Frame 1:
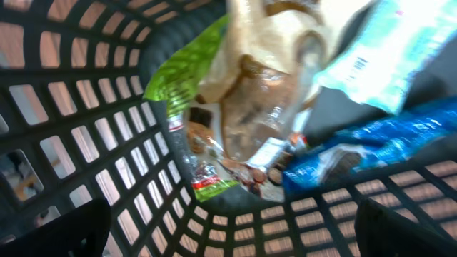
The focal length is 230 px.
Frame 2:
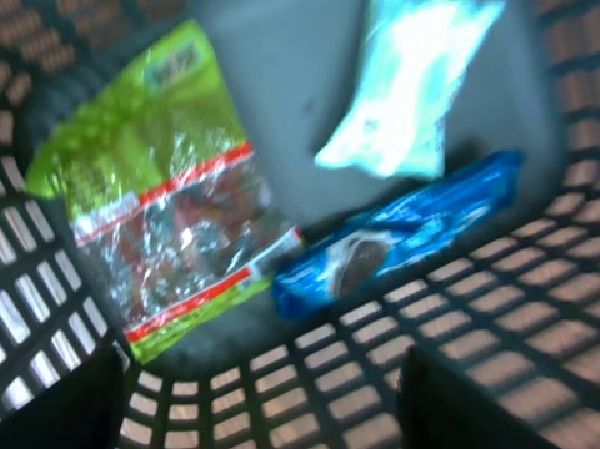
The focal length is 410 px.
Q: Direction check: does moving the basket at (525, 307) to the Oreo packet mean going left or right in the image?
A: left
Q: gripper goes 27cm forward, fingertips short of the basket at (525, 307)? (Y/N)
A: N
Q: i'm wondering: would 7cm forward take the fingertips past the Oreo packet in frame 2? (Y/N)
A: N
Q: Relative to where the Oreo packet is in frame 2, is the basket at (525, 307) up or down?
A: down
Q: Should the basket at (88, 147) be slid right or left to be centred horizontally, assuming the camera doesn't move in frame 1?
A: right
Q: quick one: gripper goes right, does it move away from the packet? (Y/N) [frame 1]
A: N
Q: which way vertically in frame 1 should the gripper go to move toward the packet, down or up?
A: up
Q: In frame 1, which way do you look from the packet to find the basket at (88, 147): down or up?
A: down
